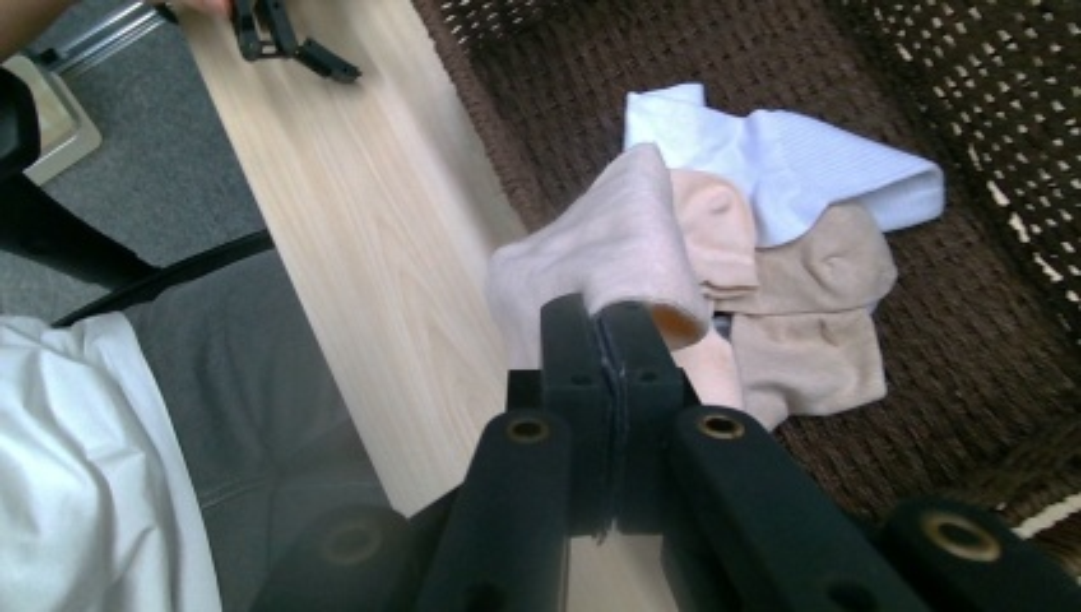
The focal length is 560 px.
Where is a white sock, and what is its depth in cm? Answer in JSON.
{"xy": [778, 154], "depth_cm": 32.6}
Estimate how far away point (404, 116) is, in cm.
38.4
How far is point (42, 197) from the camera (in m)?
0.466
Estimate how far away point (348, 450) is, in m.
0.476
